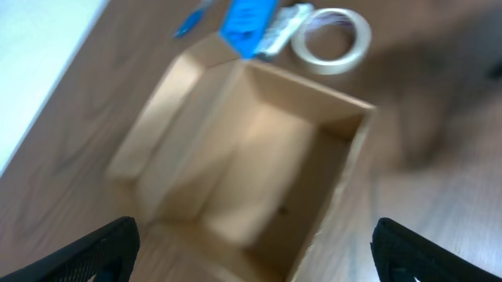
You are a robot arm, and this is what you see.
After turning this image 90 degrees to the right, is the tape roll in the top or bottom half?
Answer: bottom
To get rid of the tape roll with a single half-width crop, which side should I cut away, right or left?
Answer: right
